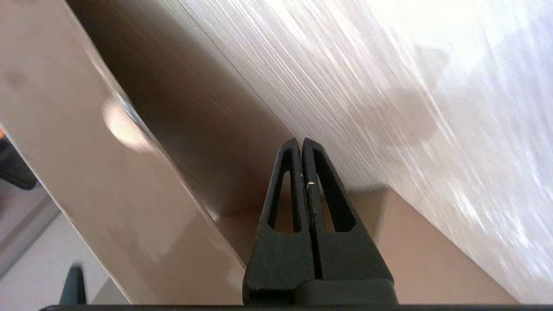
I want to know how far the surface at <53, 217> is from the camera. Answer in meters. about 0.841 m
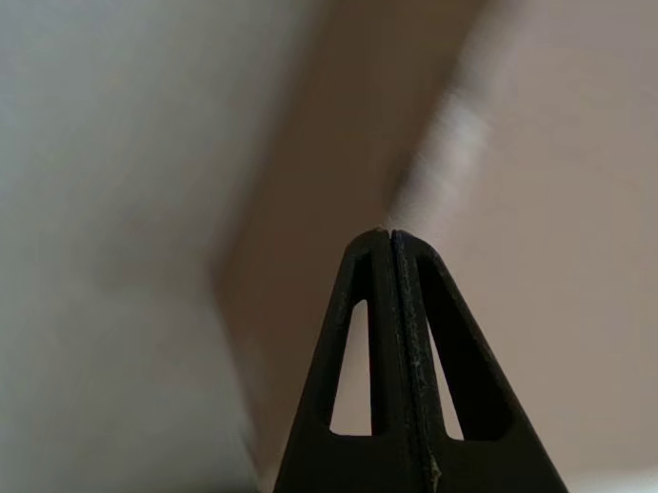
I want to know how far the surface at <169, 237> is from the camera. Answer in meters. about 0.388 m
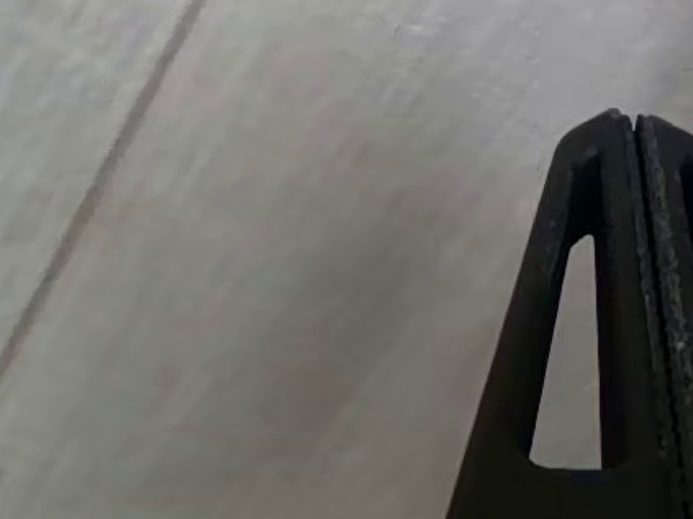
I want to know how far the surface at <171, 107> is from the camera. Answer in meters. about 0.188 m
